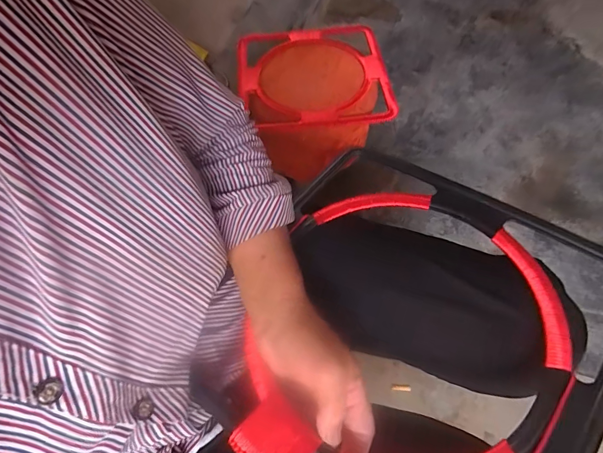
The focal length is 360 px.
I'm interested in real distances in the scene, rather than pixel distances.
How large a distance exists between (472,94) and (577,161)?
36.6 centimetres

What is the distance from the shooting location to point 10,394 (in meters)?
0.199

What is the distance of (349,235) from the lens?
15.10 inches

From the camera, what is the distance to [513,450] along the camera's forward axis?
0.835 ft

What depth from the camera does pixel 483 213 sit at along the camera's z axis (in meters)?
0.366

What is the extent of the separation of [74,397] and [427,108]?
1.168 meters

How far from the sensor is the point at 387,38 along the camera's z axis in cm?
135.5

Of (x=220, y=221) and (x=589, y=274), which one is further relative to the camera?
(x=589, y=274)

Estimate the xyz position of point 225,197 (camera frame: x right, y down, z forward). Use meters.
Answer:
(-0.071, -0.027, 0.336)

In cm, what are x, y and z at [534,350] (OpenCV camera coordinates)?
(19.1, 10.2, 29.7)

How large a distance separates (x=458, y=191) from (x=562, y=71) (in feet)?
3.836

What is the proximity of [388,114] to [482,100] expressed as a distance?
0.611 meters

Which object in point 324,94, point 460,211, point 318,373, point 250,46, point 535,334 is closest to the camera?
point 318,373

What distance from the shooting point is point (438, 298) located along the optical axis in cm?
32.8

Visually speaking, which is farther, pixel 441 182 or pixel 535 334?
pixel 441 182

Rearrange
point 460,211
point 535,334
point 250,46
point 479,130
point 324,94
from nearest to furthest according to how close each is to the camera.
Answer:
point 535,334 → point 460,211 → point 324,94 → point 250,46 → point 479,130

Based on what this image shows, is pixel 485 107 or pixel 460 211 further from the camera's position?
pixel 485 107

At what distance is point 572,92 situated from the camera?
1187 millimetres

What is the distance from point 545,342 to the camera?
0.289 meters

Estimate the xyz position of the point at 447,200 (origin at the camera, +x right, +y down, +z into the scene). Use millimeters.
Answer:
(155, -28, 386)

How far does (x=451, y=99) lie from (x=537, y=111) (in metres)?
0.271

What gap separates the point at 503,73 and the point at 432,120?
0.388m

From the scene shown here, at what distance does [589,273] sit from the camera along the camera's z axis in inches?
33.77
